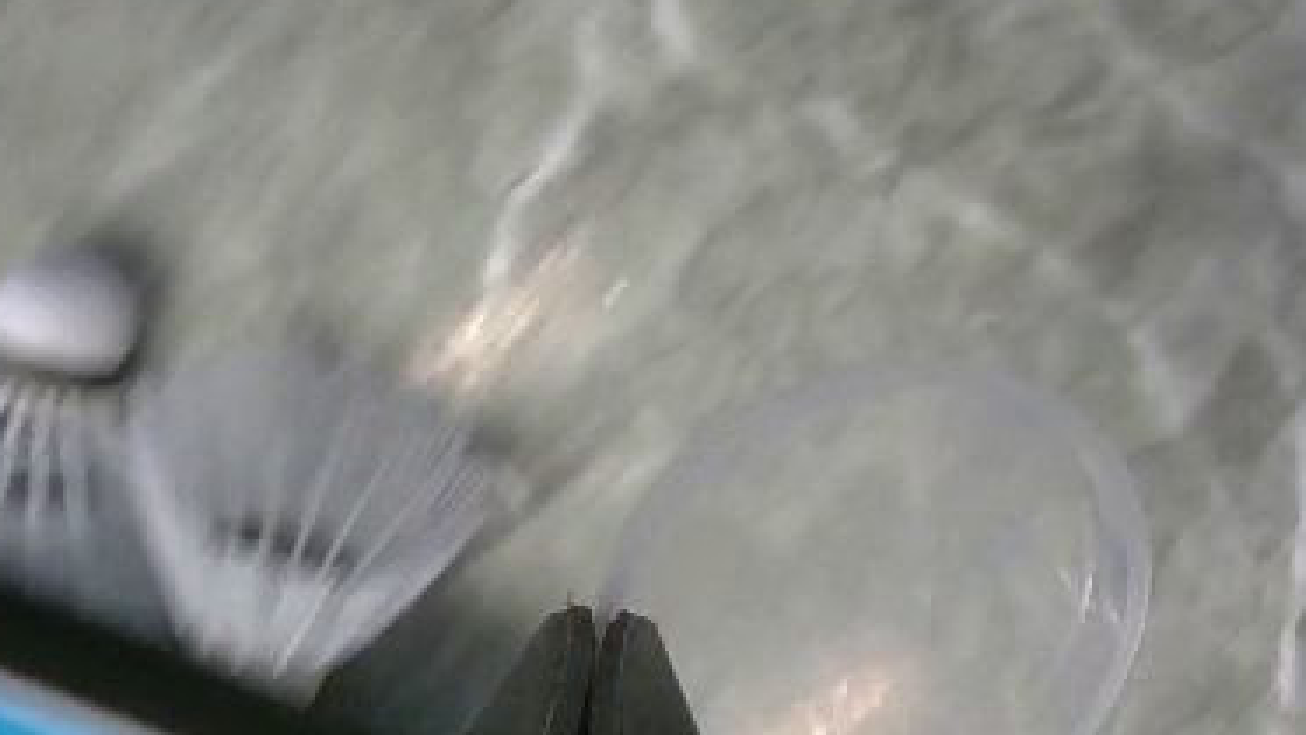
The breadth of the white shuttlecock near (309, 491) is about 6.5 centimeters.
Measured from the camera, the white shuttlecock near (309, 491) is 27.4 centimeters away.
